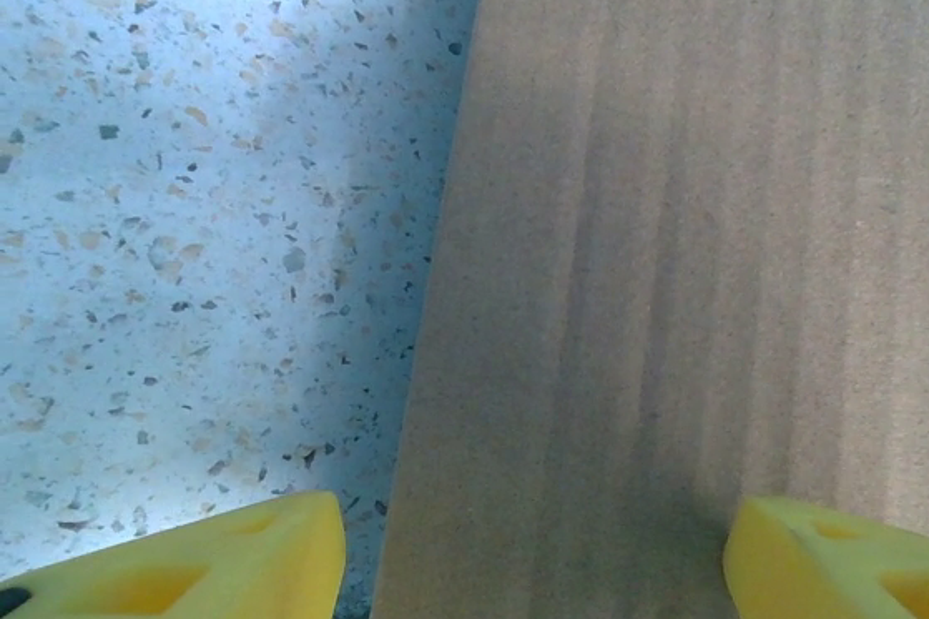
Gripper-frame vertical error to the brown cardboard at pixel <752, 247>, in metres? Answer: up by 0.031
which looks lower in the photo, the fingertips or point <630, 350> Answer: the fingertips
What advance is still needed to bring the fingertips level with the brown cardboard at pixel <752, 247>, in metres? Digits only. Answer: 0.029
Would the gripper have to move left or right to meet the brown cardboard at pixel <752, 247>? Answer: right
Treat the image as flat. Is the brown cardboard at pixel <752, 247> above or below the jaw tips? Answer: above
